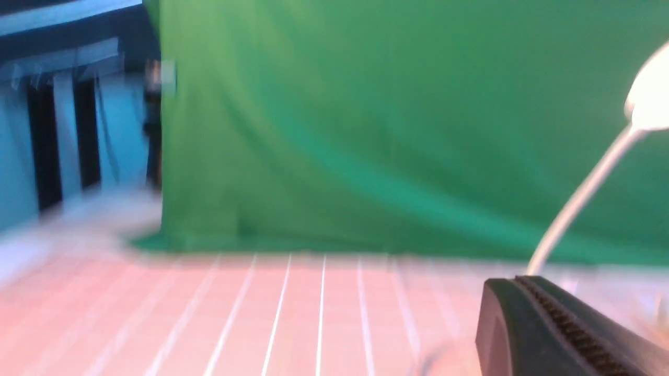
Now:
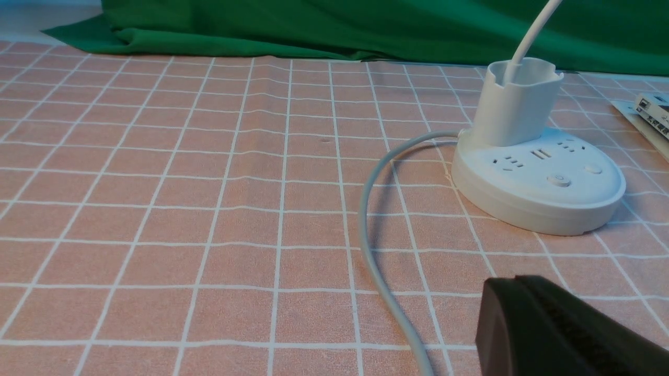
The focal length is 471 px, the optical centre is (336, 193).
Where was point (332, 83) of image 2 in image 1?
[362, 278]
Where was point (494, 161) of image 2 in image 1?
hidden
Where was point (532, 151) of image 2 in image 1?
hidden
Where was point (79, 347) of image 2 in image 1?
out of view
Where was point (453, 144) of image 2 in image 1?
hidden
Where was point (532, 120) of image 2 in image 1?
hidden
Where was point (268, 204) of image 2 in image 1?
out of view
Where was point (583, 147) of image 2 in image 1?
hidden
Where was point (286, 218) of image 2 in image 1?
out of view
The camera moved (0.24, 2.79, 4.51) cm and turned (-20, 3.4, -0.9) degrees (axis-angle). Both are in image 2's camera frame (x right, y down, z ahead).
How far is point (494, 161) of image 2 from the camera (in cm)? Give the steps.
Match in image 1: hidden, so can't triangulate
Depth ≈ 38.5 cm
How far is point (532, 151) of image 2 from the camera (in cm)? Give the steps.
Match in image 1: hidden, so can't triangulate
Depth ≈ 40.0 cm
